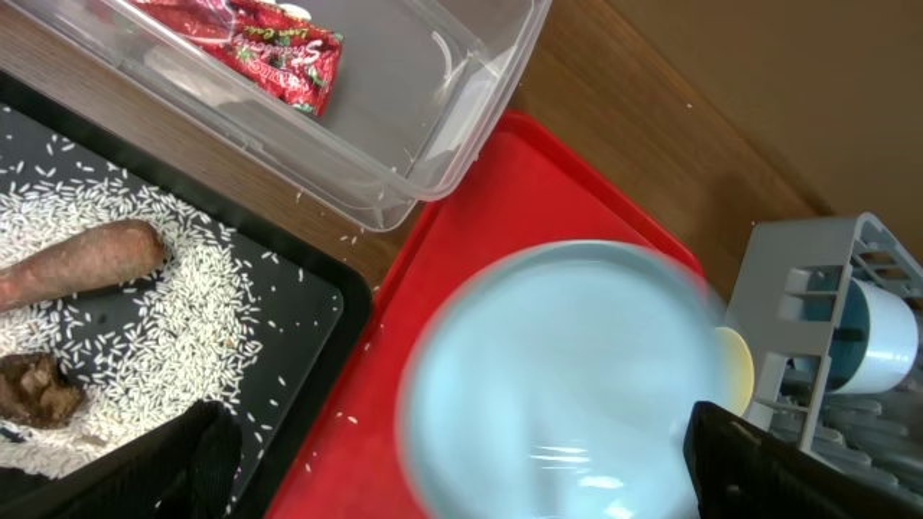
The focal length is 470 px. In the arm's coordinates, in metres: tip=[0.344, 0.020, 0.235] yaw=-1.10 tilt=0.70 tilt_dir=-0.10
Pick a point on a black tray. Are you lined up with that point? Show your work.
Black tray: pixel (335, 303)
Where the gripper would land if it went straight down: (308, 348)
Gap right in the picture ~ 0.017 m
Gap up in the picture ~ 0.031 m
Picture right, in the arm's axes = (cos(yaw), sin(yaw)) = (cos(-1.10), sin(-1.10)) = (0.454, -0.891)
Picture up, in the arm's axes = (-sin(yaw), cos(yaw)) = (0.891, 0.454)
Move = gap right * picture right + gap up * picture up = 0.017 * (0.454, -0.891) + 0.031 * (0.891, 0.454) = (0.035, -0.001) m
New position = tip + move = (0.344, 0.020) + (0.035, -0.001) = (0.379, 0.019) m
Length of the move = sqrt(0.035**2 + (-0.001)**2) = 0.035 m
Lined up (within 0.02 m)? 0.035 >= 0.02, so no
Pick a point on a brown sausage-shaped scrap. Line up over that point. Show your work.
Brown sausage-shaped scrap: pixel (117, 251)
Where the gripper would land if it went straight down: (308, 348)
Gap right in the picture ~ -0.105 m
Gap up in the picture ~ 0.054 m
Picture right, in the arm's axes = (cos(yaw), sin(yaw)) = (cos(-1.10), sin(-1.10)) = (0.454, -0.891)
Picture up, in the arm's axes = (-sin(yaw), cos(yaw)) = (0.891, 0.454)
Move = gap right * picture right + gap up * picture up = -0.105 * (0.454, -0.891) + 0.054 * (0.891, 0.454) = (0.000, 0.118) m
New position = tip + move = (0.344, 0.020) + (0.000, 0.118) = (0.344, 0.138) m
Length of the move = sqrt(0.000**2 + 0.118**2) = 0.118 m
Lined up before the move (within 0.02 m)? 0.118 >= 0.02, so no
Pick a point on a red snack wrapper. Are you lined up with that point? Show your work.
Red snack wrapper: pixel (264, 42)
Where the gripper would land if it went straight down: (308, 348)
Gap right in the picture ~ -0.039 m
Gap up in the picture ~ 0.192 m
Picture right, in the arm's axes = (cos(yaw), sin(yaw)) = (cos(-1.10), sin(-1.10)) = (0.454, -0.891)
Picture up, in the arm's axes = (-sin(yaw), cos(yaw)) = (0.891, 0.454)
Move = gap right * picture right + gap up * picture up = -0.039 * (0.454, -0.891) + 0.192 * (0.891, 0.454) = (0.153, 0.122) m
New position = tip + move = (0.344, 0.020) + (0.153, 0.122) = (0.497, 0.142) m
Length of the move = sqrt(0.153**2 + 0.122**2) = 0.196 m
Lined up (within 0.02 m)? 0.196 >= 0.02, so no
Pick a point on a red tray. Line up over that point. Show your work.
Red tray: pixel (534, 199)
Where the gripper would land if it went straight down: (308, 348)
Gap right in the picture ~ 0.182 m
Gap up in the picture ~ 0.123 m
Picture right, in the arm's axes = (cos(yaw), sin(yaw)) = (cos(-1.10), sin(-1.10)) = (0.454, -0.891)
Picture up, in the arm's axes = (-sin(yaw), cos(yaw)) = (0.891, 0.454)
Move = gap right * picture right + gap up * picture up = 0.182 * (0.454, -0.891) + 0.123 * (0.891, 0.454) = (0.192, -0.106) m
New position = tip + move = (0.344, 0.020) + (0.192, -0.106) = (0.536, -0.086) m
Length of the move = sqrt(0.192**2 + (-0.106)**2) = 0.219 m
Lined up before the move (within 0.02 m)? 0.219 >= 0.02, so no
